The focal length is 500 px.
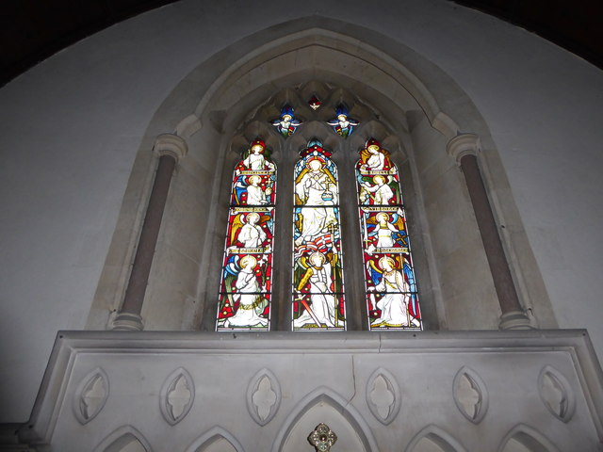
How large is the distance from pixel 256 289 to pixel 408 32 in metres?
2.78

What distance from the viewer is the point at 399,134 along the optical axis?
436cm

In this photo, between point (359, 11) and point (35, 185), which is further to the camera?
point (359, 11)

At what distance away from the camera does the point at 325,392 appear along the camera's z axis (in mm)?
2311

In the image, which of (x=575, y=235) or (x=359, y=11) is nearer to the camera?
(x=575, y=235)

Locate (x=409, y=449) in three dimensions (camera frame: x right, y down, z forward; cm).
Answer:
(46, 96, 216)

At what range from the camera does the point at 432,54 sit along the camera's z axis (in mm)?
4395

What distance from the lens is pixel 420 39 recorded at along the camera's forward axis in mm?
4516

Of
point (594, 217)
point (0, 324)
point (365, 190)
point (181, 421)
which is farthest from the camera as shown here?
point (365, 190)

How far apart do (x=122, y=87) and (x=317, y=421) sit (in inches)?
125

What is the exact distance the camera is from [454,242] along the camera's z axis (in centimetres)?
341

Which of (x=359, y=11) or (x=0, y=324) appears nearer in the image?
(x=0, y=324)

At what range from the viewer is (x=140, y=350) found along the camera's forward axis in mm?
2430

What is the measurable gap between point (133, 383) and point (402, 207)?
7.85 feet

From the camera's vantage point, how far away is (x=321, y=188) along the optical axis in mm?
4043

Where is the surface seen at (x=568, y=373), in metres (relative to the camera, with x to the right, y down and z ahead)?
(1.26, 0.69, 2.37)

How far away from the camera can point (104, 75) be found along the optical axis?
4328 mm

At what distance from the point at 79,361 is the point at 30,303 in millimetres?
642

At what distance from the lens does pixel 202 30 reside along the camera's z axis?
4.60m

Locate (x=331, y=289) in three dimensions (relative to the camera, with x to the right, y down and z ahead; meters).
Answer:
(0.20, 0.43, 3.44)

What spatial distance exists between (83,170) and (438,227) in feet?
8.37

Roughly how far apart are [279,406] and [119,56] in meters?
3.55

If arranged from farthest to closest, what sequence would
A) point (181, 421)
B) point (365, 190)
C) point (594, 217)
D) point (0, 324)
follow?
point (365, 190) → point (594, 217) → point (0, 324) → point (181, 421)
